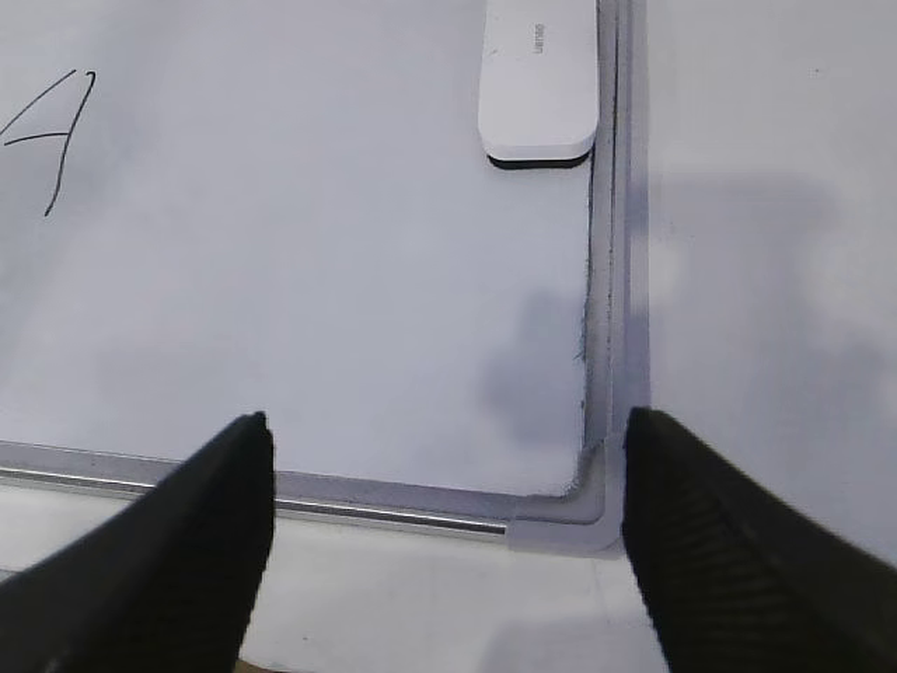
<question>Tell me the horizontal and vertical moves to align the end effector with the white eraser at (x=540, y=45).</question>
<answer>5.7 centimetres to the right, then 4.9 centimetres up</answer>
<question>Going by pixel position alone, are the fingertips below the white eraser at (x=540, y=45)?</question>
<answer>yes</answer>
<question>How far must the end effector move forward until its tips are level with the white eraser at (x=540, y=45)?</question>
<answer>29.7 centimetres</answer>
